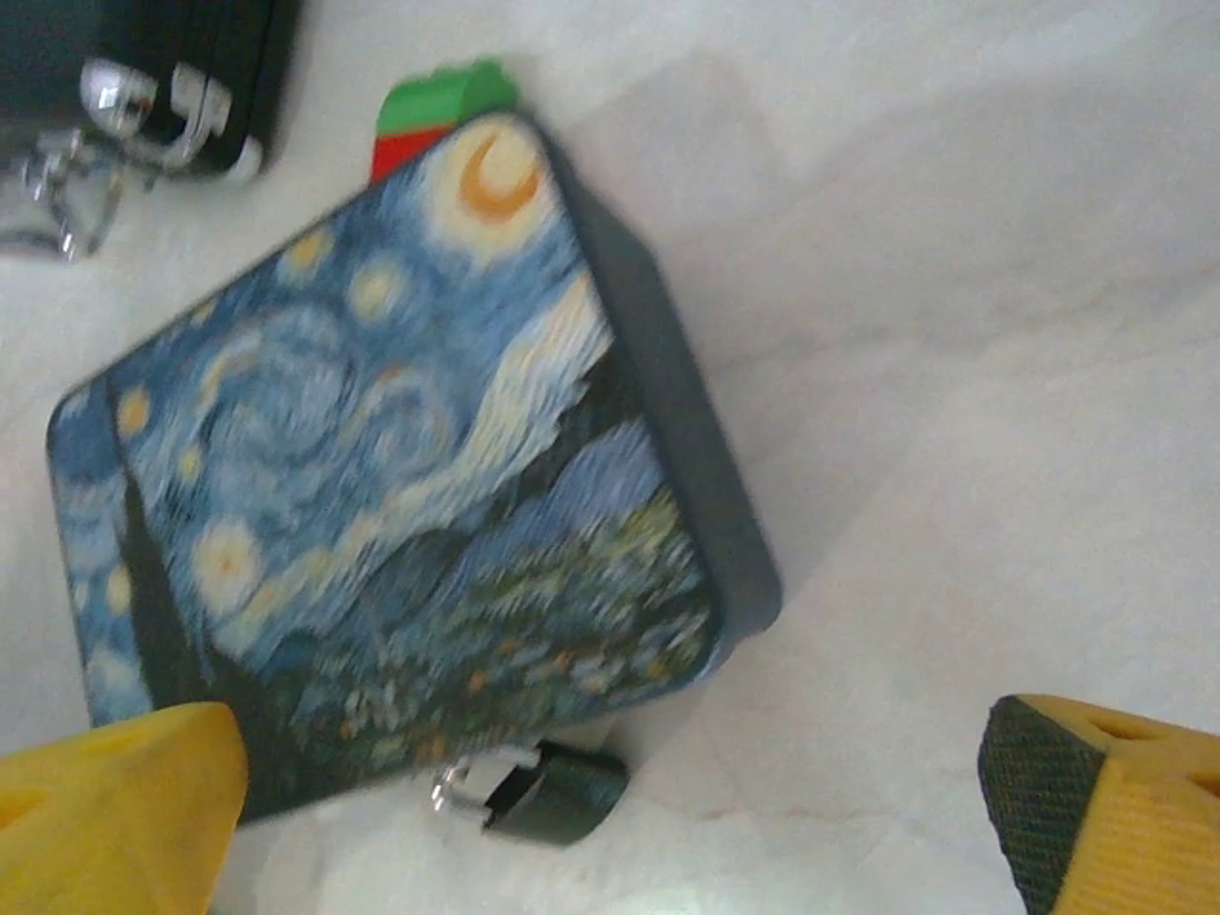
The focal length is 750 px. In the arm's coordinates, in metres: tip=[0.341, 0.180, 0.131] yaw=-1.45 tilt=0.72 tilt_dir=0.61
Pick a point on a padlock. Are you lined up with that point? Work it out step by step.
Padlock: at (544, 788)
Where the gripper would land if lowered straight down: (710, 691)
Error right in the picture ~ -0.056 m
Error up in the picture ~ -0.032 m
Picture right, in the arm's axes = (cos(yaw), sin(yaw)) = (cos(-1.45), sin(-1.45)) = (0.121, -0.993)
Picture up, in the arm's axes = (-sin(yaw), cos(yaw)) = (0.993, 0.121)
Move = error right * picture right + error up * picture up = -0.056 * (0.121, -0.993) + (-0.032) * (0.993, 0.121) = (-0.039, 0.052) m
New position = tip + move = (0.341, 0.180) + (-0.039, 0.052) = (0.302, 0.232) m
Distance to move = sqrt((-0.039)**2 + 0.052**2) = 0.065 m
Lined up (within 0.02 m)? 0.065 >= 0.02, so no
